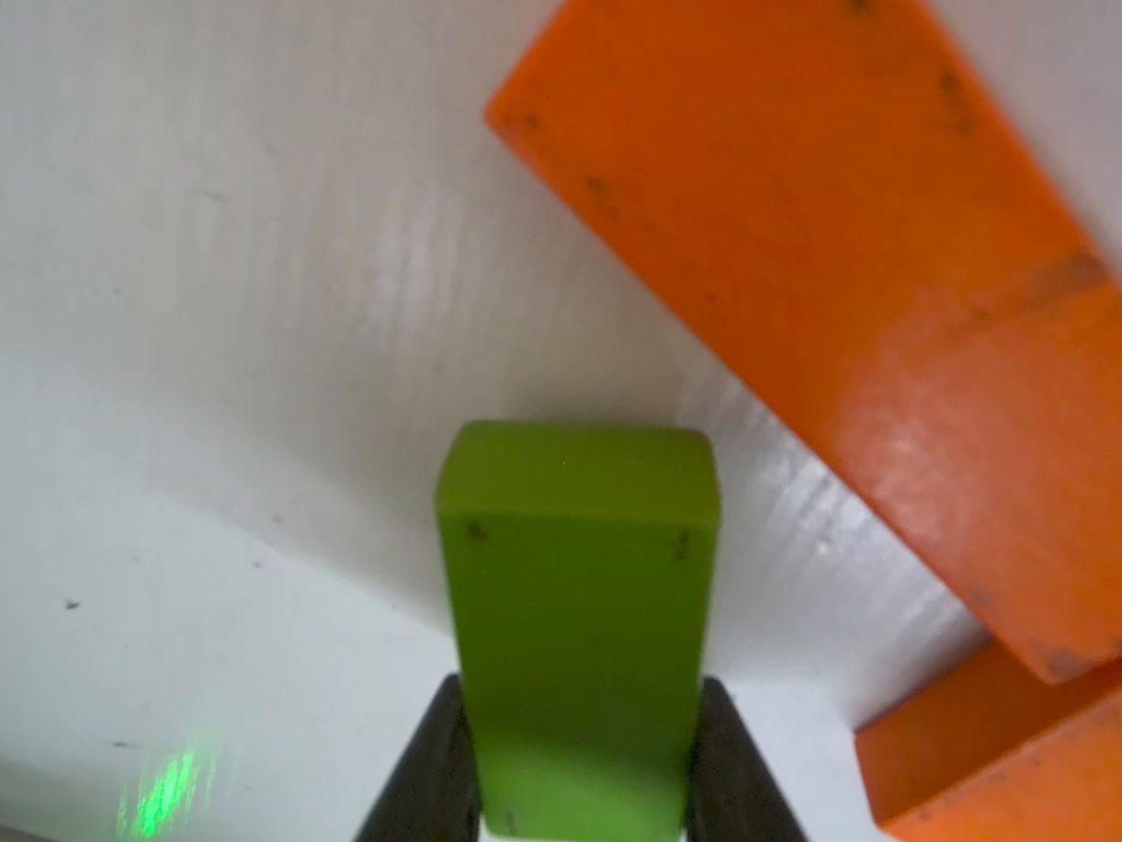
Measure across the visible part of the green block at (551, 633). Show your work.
Real size ≈ 2.9 cm
Edge pixels: (457, 630), (702, 639)
Size in pixels = sqrt((702 - 457)^2 + (639 - 630)^2) = 245 px
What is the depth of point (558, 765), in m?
0.085
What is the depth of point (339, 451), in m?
0.087
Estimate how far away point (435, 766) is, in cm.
7.5
